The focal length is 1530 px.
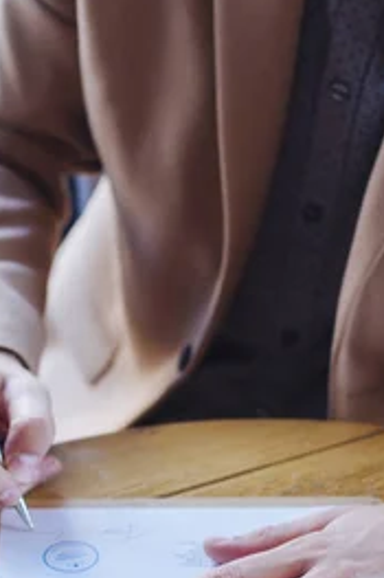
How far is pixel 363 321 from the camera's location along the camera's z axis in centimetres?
155

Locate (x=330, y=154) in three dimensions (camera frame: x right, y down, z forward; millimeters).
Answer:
(143, -137, 1593)

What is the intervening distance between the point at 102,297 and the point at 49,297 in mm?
81

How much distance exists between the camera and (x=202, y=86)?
1.58 m

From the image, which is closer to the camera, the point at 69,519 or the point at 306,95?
the point at 69,519

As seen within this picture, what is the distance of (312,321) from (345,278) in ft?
0.45

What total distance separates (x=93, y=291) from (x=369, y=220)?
431 mm

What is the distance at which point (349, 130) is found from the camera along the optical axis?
1.58 m

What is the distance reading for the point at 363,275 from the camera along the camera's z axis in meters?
1.52

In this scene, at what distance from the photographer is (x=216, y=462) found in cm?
139

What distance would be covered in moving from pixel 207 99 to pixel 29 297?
27cm

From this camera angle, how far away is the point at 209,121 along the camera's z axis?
5.22 ft

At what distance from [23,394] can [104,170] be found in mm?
412

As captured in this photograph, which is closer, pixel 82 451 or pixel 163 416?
pixel 82 451

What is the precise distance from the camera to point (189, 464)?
4.56 ft

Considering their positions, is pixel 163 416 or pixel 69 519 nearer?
pixel 69 519

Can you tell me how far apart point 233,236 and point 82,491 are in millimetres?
364

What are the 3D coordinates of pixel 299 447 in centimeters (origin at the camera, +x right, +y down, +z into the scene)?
(10, 15, 142)

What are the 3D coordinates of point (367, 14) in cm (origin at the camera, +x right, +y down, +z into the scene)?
(18, -27, 155)

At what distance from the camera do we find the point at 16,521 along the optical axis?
1284mm

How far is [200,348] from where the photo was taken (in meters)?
1.65
